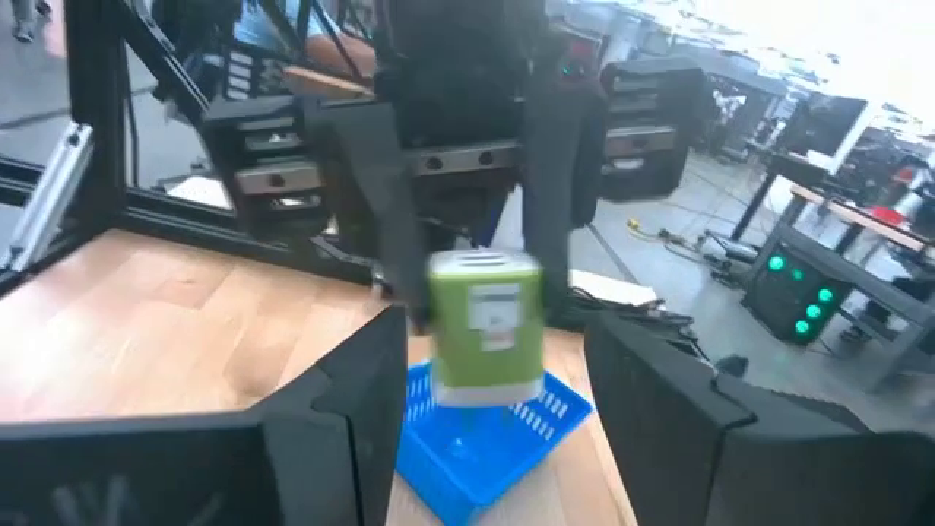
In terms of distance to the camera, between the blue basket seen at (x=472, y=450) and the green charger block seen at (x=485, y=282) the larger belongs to the blue basket.
